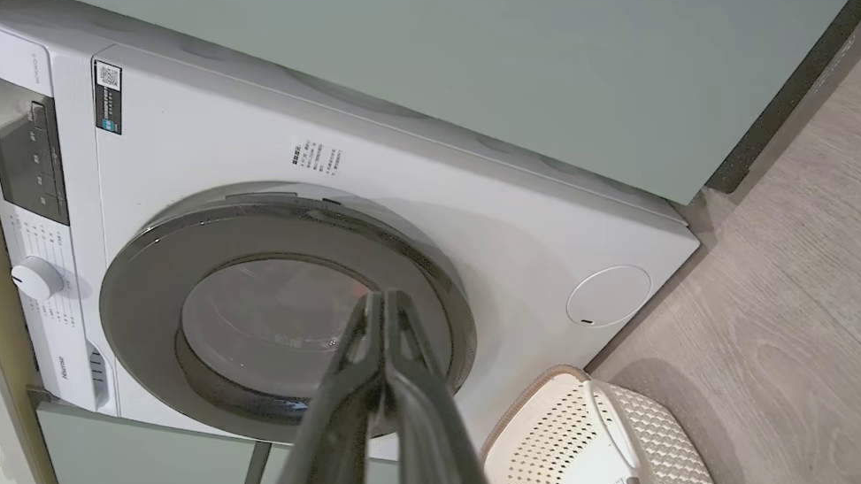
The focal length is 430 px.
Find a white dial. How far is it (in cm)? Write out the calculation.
Pixel: (37, 277)
Edges: (23, 260), (50, 297)
Apparent size = sqrt((50 - 23)**2 + (297 - 260)**2) = 46 px
True size ~ 5.4 cm
Distance = focal length * true size / apparent size = 430 * 5.4 / 46 = 50.5 cm
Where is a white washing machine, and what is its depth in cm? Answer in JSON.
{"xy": [226, 195], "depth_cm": 45.6}
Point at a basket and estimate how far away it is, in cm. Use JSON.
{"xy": [599, 480], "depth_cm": 60.7}
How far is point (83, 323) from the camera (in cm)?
59.2
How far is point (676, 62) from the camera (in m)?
0.399
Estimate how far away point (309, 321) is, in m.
0.615
